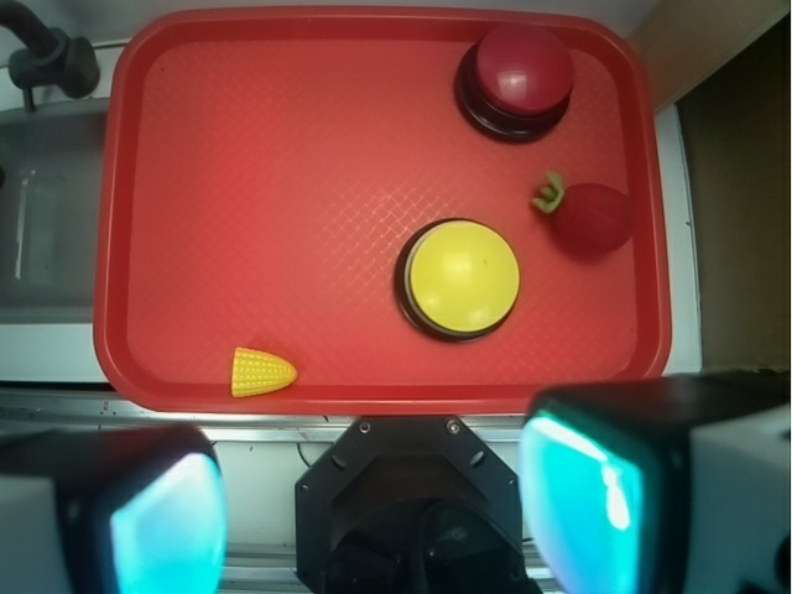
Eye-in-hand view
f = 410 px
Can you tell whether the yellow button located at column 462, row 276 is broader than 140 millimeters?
no
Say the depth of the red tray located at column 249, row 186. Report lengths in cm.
29.2
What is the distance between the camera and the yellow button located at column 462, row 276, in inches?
10.1
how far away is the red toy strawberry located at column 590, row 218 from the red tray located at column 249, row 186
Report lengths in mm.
234
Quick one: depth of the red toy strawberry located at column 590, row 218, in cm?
25.7
